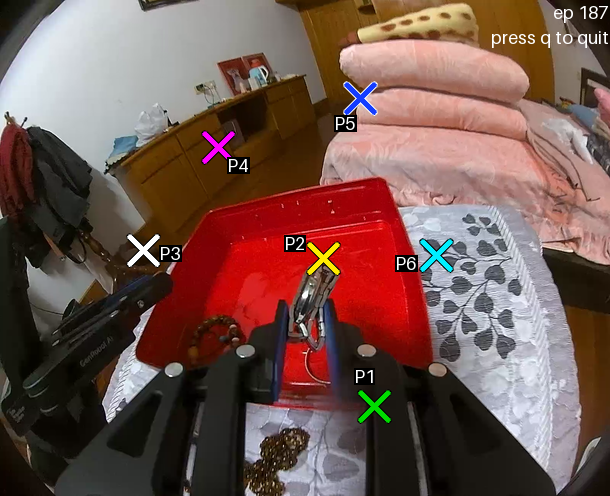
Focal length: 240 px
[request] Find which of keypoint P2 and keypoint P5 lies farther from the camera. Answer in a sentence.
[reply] I'd go with keypoint P5.
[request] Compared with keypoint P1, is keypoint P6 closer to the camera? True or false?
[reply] false
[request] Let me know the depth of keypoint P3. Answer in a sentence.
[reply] It's roughly 1344 mm from the lens.
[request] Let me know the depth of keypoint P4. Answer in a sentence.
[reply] Keypoint P4 sits about 1537 mm away.
